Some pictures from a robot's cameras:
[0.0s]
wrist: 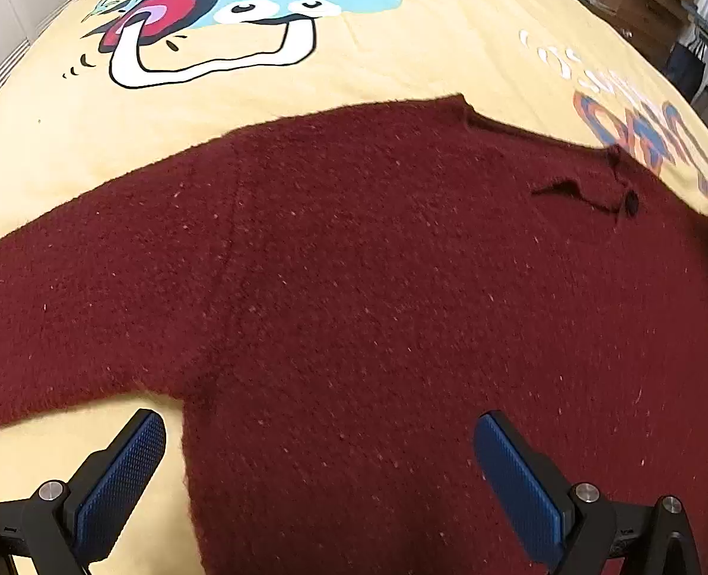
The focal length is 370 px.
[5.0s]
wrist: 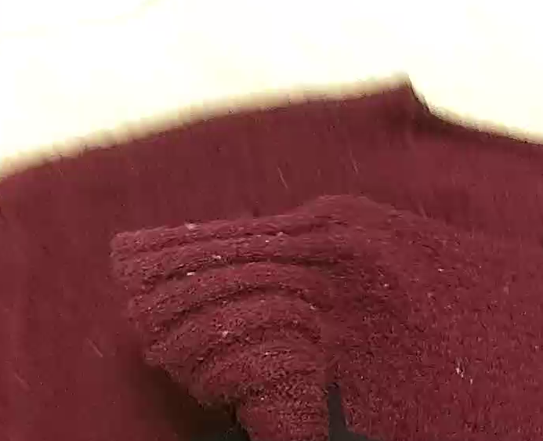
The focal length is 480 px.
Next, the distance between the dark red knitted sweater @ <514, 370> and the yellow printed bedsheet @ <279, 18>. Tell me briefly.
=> About 210mm apart.
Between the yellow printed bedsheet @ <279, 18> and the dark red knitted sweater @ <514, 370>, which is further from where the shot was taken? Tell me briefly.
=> The yellow printed bedsheet, by depth.
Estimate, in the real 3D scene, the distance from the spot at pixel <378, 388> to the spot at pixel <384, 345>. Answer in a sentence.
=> It comes to 13mm.
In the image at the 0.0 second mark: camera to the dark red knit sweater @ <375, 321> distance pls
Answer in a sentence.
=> It's roughly 192mm from the lens.
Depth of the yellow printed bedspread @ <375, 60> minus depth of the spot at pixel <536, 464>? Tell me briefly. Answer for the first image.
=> Close to 228mm.
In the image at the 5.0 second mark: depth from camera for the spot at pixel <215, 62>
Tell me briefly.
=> Around 231mm.
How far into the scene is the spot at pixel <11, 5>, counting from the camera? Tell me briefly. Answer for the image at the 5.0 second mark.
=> Looks like 249mm.
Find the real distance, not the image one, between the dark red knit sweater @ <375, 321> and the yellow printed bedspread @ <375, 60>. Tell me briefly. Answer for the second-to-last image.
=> Roughly 264mm in a straight line.
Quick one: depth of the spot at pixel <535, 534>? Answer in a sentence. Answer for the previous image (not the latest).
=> The camera is 63mm from the spot at pixel <535, 534>.
